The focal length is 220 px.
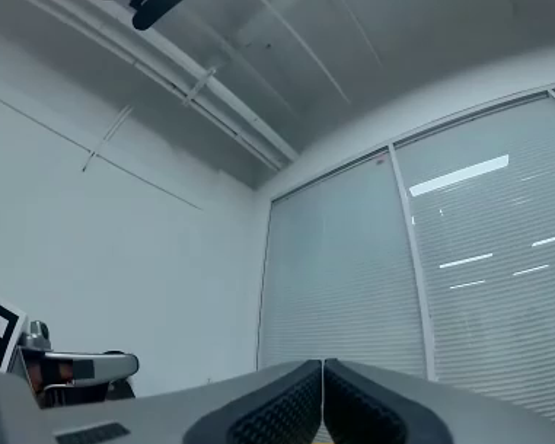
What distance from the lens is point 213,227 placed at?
5.842ft

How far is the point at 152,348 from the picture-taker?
1.11 meters

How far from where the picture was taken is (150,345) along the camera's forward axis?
111.0cm

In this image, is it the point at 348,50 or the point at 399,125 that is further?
the point at 348,50

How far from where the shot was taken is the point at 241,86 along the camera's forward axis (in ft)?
7.64

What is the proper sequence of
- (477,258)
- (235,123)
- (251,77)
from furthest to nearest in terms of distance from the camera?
(251,77) → (235,123) → (477,258)

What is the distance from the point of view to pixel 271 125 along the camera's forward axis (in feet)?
8.67

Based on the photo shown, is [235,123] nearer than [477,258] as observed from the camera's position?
No

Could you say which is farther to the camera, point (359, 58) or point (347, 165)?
point (359, 58)

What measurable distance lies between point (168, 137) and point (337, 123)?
1458 millimetres

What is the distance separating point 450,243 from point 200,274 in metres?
1.55

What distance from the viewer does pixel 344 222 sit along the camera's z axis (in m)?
1.32

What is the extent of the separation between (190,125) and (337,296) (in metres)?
1.99

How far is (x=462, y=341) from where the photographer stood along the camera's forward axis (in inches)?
23.64

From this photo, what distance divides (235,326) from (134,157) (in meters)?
1.45

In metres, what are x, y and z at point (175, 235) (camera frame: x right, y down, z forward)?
(-0.724, 0.080, 1.538)

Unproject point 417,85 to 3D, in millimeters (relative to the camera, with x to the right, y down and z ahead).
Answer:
(1032, -1121, 1396)

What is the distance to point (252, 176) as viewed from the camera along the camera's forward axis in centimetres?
237.9

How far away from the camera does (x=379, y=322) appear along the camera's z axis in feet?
2.94

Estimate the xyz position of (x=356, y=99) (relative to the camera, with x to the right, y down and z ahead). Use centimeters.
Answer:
(67.7, -114.8, 184.3)

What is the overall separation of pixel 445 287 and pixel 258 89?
100.68 inches

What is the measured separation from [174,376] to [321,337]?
0.92 metres

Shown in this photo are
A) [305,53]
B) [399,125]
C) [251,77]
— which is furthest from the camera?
[251,77]
